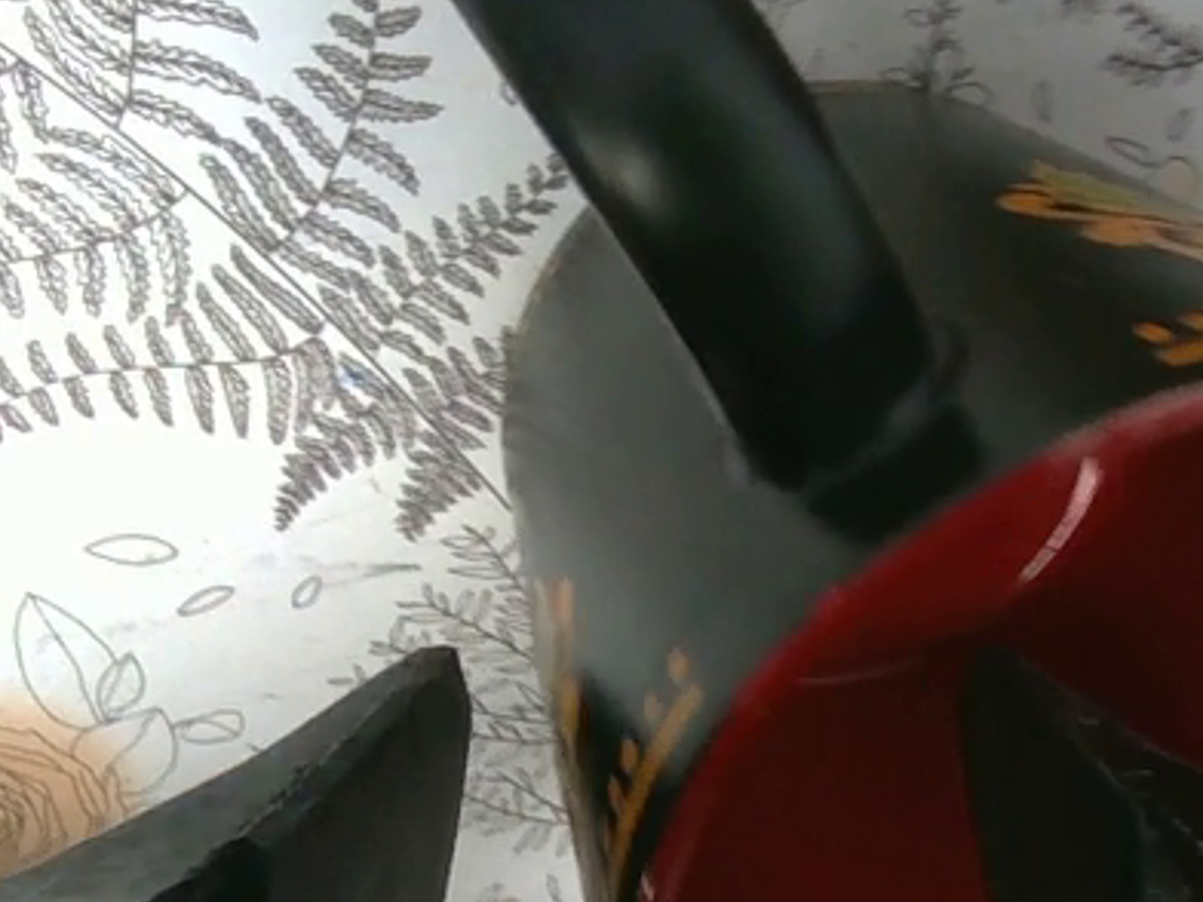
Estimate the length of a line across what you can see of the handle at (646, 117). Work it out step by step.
Actual size ≈ 1.6 cm
Edges: (569, 168), (772, 36)
Size in pixels = √((772 − 569)² + (168 − 36)²) = 242 px
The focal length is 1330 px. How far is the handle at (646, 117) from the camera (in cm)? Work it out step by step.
Depth = focal length × actual size ÷ size in pixels = 1330 × 1.6 ÷ 242 = 8.8 cm
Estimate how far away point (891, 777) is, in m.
0.21
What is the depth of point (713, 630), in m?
0.10
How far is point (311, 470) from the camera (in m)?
0.20
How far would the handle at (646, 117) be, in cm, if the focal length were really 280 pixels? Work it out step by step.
Depth = focal length × actual size ÷ size in pixels = 280 × 1.6 ÷ 242 = 1.9 cm
